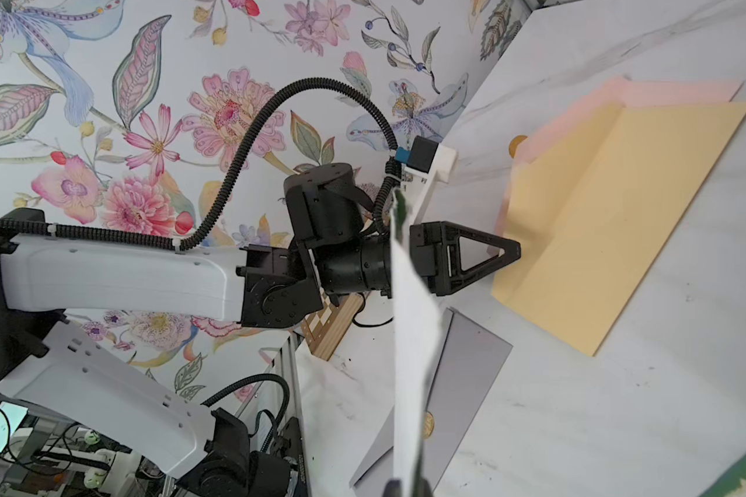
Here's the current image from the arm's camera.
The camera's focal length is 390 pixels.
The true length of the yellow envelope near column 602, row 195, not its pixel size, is 0.220 m.
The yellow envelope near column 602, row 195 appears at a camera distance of 0.371 m.
